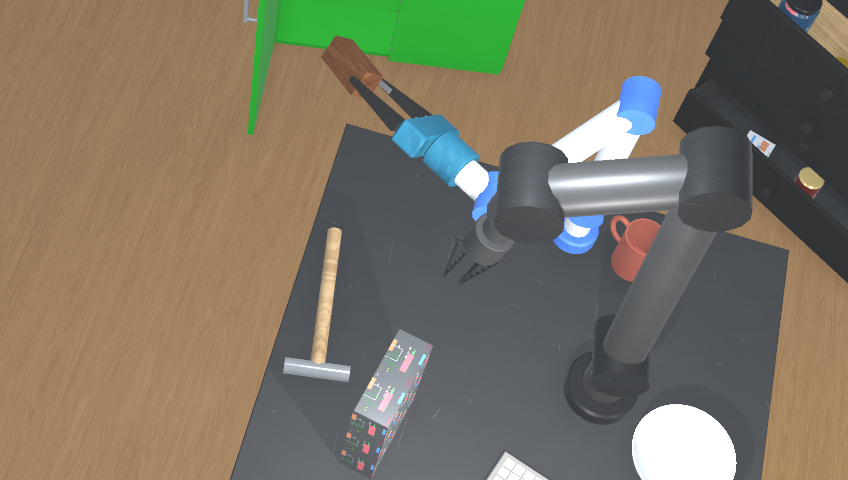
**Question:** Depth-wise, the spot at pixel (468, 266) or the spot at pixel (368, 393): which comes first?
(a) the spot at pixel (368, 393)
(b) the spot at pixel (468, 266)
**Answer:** (a) the spot at pixel (368, 393)

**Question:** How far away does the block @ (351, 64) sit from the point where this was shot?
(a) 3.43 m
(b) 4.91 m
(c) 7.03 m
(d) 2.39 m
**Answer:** (d) 2.39 m

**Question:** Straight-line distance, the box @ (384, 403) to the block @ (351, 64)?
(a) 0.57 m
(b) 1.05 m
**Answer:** (a) 0.57 m

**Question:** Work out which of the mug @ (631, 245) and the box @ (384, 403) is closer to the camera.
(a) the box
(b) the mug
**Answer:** (a) the box

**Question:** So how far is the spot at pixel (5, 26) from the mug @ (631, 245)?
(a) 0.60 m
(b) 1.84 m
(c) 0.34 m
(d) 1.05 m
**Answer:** (b) 1.84 m

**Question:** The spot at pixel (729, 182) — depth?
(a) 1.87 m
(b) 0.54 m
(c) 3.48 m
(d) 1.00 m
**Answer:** (a) 1.87 m

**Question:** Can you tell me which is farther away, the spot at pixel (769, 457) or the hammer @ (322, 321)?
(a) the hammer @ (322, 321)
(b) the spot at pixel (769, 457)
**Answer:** (b) the spot at pixel (769, 457)

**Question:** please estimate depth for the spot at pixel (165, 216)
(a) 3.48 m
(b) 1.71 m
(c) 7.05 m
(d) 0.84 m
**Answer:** (a) 3.48 m

